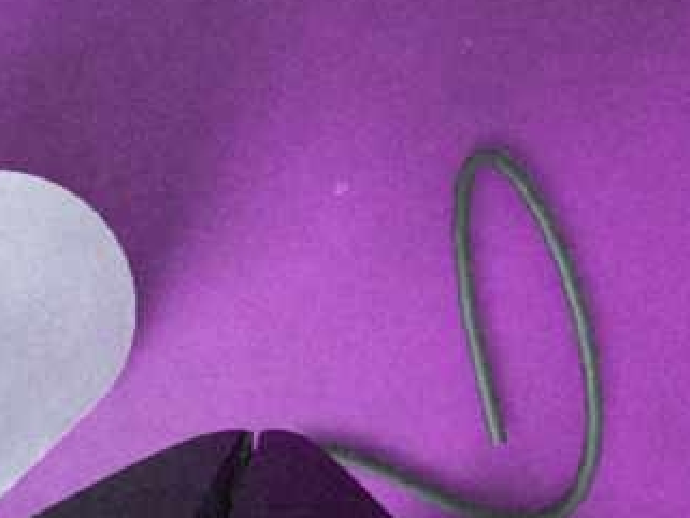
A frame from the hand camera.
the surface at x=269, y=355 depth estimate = 16.6 cm
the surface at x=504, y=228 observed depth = 16.6 cm
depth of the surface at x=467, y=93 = 16.2 cm
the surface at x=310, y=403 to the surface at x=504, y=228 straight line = 7.1 cm
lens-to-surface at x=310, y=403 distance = 16.8 cm
